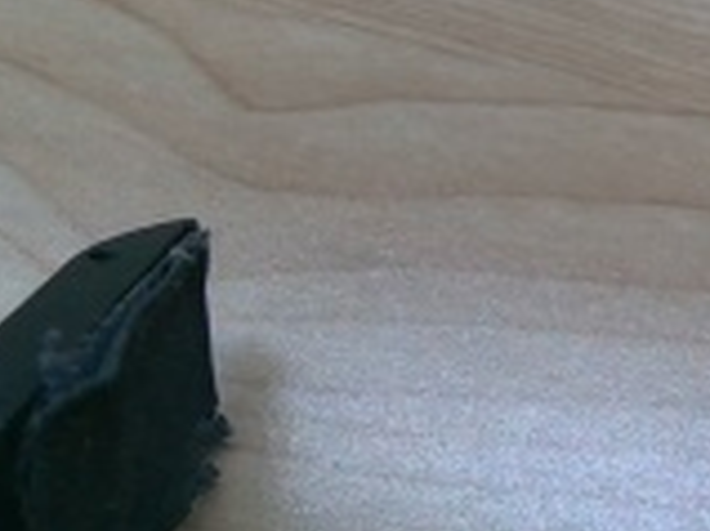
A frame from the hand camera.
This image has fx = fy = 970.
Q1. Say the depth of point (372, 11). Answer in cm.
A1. The depth is 13.3 cm.

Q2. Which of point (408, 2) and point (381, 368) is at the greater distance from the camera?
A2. I think point (408, 2).

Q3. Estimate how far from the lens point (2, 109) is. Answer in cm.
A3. Its depth is about 13.3 cm.

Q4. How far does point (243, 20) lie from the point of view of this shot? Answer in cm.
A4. Maybe 13.5 cm.

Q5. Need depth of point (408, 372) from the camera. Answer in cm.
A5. It's roughly 11.0 cm from the lens.

